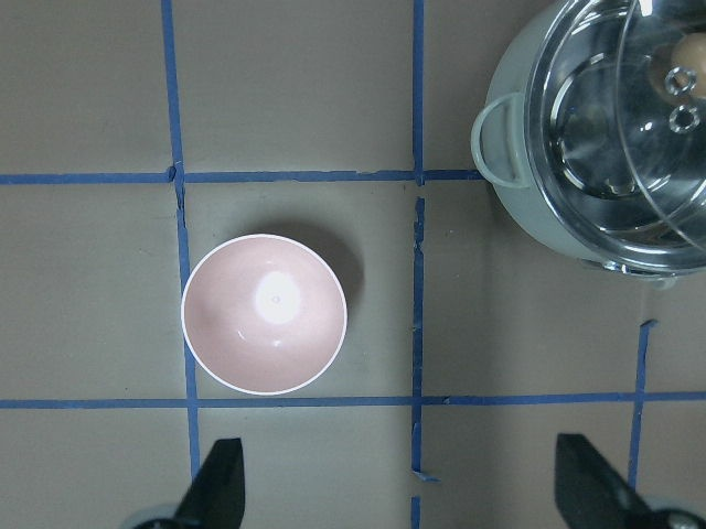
Prompt: How far ahead along the tool axis is the pink bowl at <263, 302> from the TCP? Answer in centimetres. Answer in JSON.
Response: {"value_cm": 36.3}

Prompt: Which way should the end effector shift to line up with the pink bowl at <263, 302>, left or right? Answer in JSON.
Response: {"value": "left"}

